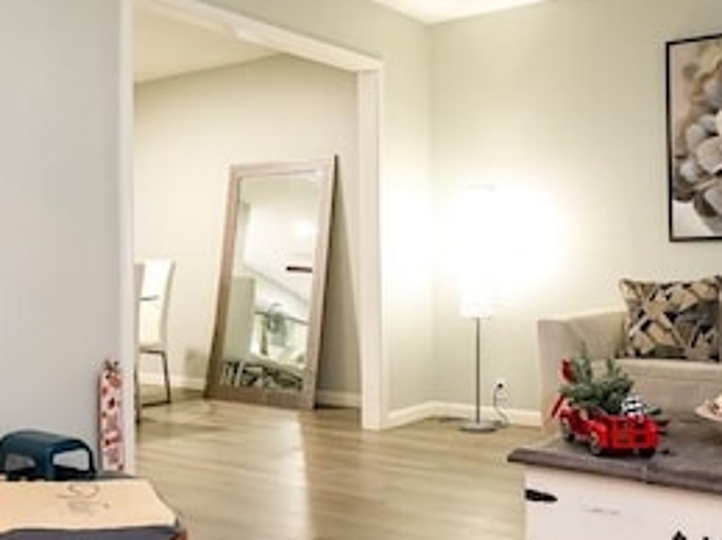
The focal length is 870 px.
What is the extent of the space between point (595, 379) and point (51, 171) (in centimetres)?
203

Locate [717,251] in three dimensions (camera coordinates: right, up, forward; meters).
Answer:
(1.82, 0.10, 4.83)

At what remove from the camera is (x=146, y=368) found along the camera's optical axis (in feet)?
22.3

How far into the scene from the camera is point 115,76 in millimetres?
3413

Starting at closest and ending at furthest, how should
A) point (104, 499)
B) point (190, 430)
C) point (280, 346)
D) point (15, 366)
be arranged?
point (104, 499)
point (15, 366)
point (190, 430)
point (280, 346)

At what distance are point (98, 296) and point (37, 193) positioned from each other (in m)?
0.49

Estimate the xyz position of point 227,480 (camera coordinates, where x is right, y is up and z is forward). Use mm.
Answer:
(-610, -939, 3841)

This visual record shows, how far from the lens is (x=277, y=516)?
3.31m

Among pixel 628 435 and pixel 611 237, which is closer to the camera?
pixel 628 435

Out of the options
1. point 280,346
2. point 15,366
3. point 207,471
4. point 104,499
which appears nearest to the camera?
point 104,499

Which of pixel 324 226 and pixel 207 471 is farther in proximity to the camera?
pixel 324 226

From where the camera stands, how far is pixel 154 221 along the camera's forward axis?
674cm

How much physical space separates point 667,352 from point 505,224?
135cm

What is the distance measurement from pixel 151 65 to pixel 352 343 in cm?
250

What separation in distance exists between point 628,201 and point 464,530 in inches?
99.5

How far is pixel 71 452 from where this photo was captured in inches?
116

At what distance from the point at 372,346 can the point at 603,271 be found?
1368mm

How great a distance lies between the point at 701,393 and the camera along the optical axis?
405 cm

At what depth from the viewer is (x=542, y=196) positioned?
5316 millimetres

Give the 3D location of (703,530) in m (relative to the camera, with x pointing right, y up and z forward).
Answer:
(0.83, -0.64, 2.28)

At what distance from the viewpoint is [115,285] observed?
3.41 m

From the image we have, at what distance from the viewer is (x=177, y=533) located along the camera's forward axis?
1.91 metres
